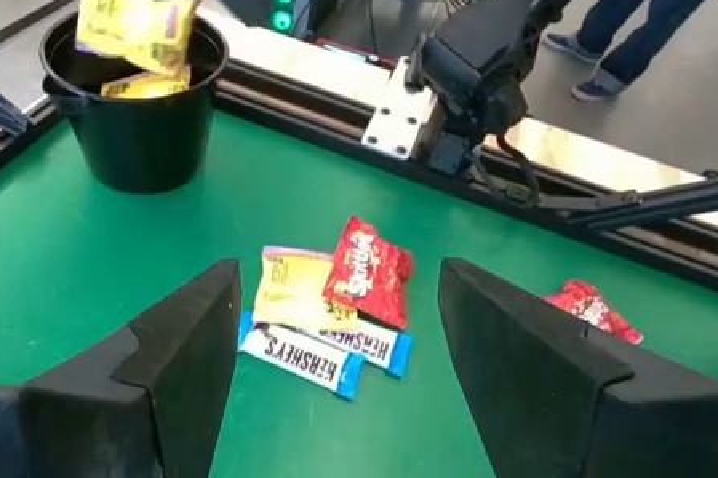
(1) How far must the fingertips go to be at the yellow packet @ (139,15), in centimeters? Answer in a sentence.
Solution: The yellow packet @ (139,15) is 31.4 cm away.
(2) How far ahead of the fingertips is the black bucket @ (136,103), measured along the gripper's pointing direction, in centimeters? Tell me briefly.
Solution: About 27.7 cm.
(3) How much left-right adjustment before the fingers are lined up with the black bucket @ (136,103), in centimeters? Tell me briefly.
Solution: Roughly 12.8 cm to the left.
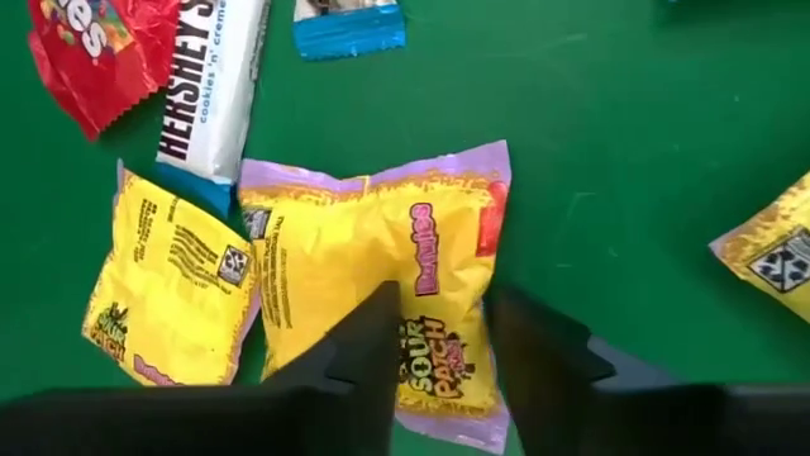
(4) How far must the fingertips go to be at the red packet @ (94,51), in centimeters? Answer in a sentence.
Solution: The red packet @ (94,51) is 14.9 cm away.
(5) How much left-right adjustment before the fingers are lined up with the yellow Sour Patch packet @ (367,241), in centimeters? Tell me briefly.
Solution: Roughly 2.1 cm to the left.
